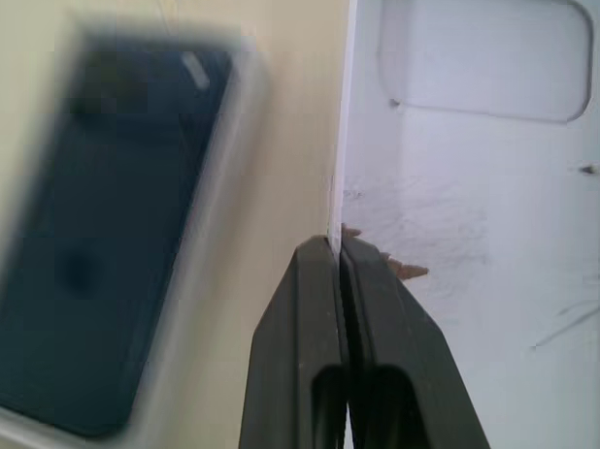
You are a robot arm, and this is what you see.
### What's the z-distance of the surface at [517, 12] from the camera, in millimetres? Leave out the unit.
129

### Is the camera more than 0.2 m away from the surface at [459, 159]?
No

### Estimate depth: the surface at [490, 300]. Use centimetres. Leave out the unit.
11.9

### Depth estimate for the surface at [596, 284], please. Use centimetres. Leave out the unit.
11.9

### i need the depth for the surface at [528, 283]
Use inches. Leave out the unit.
4.7

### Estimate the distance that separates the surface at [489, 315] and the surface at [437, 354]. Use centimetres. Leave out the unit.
6.8

